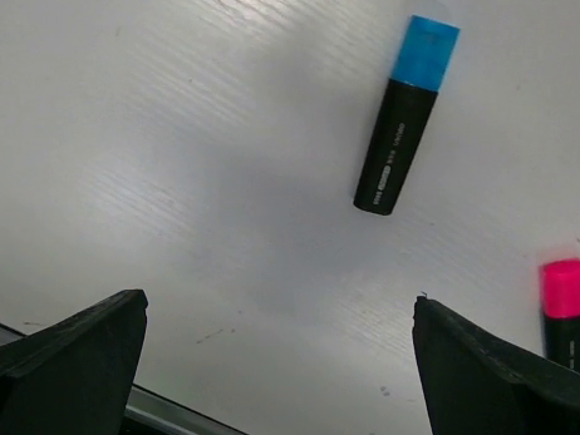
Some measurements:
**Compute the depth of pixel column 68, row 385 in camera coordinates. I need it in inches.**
3.9 in

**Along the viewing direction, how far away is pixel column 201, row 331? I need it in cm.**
32.6 cm

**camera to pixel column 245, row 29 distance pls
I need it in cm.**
26.6 cm

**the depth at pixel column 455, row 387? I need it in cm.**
10.7 cm

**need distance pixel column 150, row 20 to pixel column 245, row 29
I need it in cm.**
5.0 cm

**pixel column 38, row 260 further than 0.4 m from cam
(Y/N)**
N

